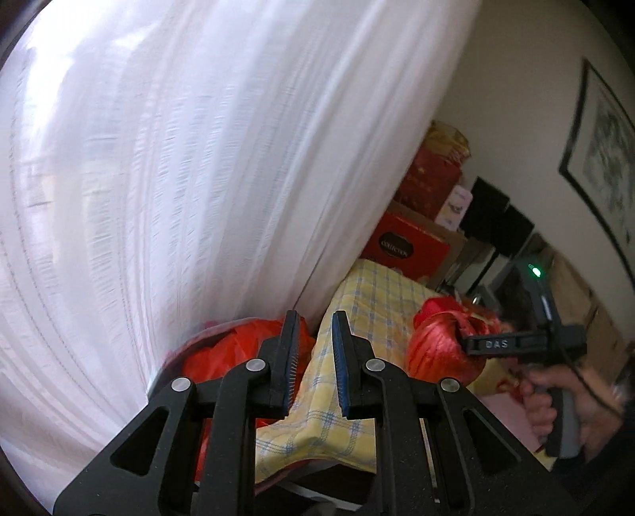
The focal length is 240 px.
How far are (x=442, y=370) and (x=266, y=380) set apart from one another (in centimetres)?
21.1

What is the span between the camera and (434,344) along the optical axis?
21.9 centimetres

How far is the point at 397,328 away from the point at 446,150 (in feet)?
2.13

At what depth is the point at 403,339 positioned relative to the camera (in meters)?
0.34

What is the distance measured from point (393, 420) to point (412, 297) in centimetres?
43.3

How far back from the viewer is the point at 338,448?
169 millimetres

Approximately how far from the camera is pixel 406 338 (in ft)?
1.12

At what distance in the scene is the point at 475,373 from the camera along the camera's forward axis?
193mm

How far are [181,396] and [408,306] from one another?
42.3 cm

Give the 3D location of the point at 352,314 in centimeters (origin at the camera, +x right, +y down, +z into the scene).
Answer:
(5.4, 8.8, 35.1)

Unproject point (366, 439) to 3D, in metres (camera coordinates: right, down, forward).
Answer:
(0.047, 0.170, 0.175)

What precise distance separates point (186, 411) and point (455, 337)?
0.24m

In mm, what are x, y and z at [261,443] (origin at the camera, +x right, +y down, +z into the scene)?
(-54, 189, 188)

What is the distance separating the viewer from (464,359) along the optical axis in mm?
193

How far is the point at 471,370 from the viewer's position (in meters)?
0.19

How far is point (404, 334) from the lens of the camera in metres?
0.35

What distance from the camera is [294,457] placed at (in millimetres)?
175
